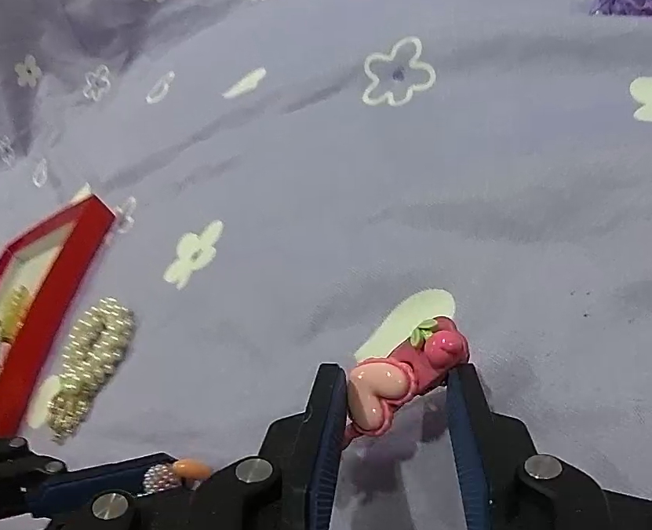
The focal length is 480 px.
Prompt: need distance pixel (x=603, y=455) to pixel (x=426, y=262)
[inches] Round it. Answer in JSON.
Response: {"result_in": 4}

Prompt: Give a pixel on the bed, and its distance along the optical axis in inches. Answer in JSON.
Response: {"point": [540, 201], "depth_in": 6}

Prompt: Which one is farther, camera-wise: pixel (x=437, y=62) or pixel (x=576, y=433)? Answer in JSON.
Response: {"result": "pixel (x=437, y=62)"}

